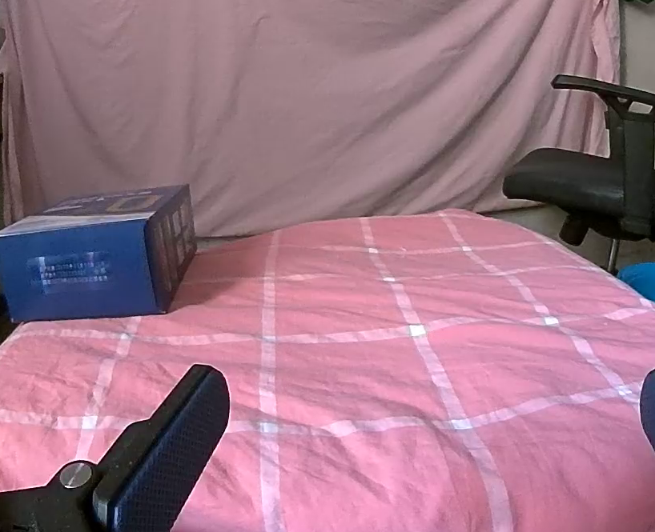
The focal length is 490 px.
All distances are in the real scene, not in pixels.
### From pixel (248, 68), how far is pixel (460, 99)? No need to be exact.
23 in

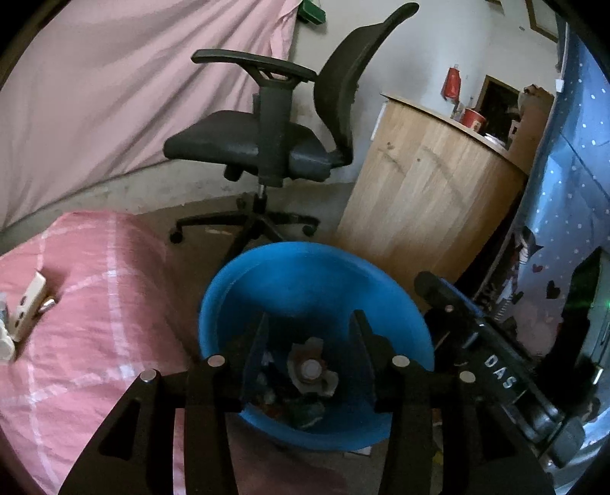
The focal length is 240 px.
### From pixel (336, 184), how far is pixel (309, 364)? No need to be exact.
55 in

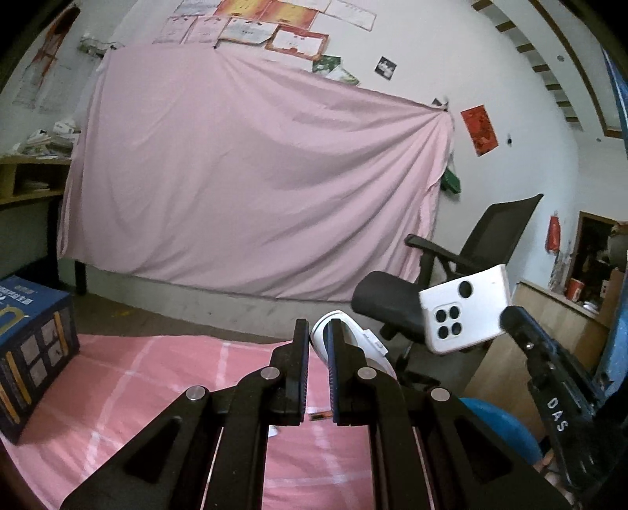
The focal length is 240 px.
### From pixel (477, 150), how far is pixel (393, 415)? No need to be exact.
66 in

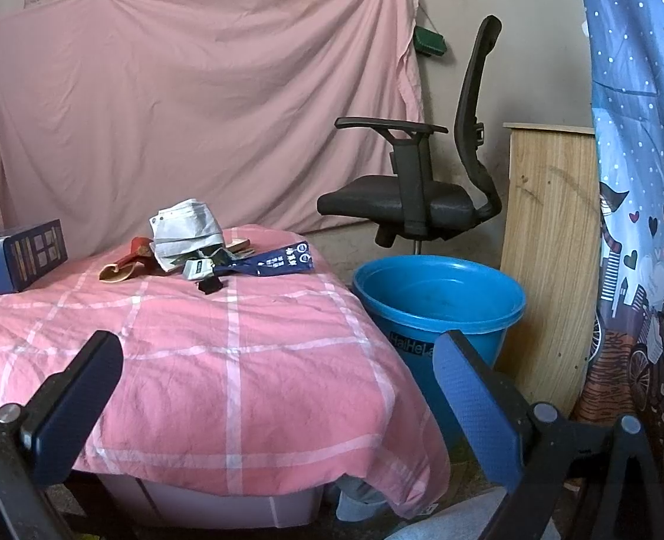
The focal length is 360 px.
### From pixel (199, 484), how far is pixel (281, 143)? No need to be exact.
49 in

